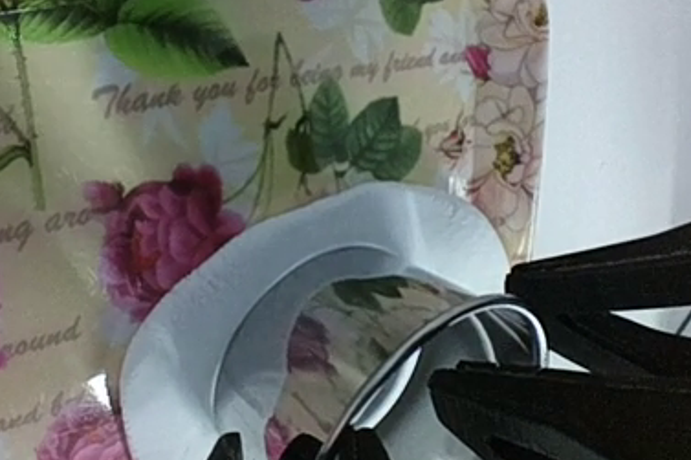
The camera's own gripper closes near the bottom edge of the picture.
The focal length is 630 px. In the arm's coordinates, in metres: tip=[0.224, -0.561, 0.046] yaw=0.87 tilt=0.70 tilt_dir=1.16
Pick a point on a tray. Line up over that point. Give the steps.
Tray: at (8, 127)
Where the gripper would land: (226, 391)
Error right in the image ≈ -0.029 m
Error up in the image ≈ 0.053 m
Image right, in the arm's axes = (cos(yaw), sin(yaw)) = (cos(0.87), sin(0.87)) = (0.645, 0.764)
Image up, in the arm's axes = (-sin(yaw), cos(yaw)) = (-0.764, 0.645)
Move = error right × image right + error up × image up = -0.029 × (0.645, 0.764) + 0.053 × (-0.764, 0.645) = (-0.059, 0.012) m
New position = tip + move = (0.224, -0.561) + (-0.059, 0.012) = (0.165, -0.549) m
Distance to move = √((-0.059)² + 0.012²) = 0.060 m
Lined up already (within 0.02 m)? 0.060 ≥ 0.02, so no
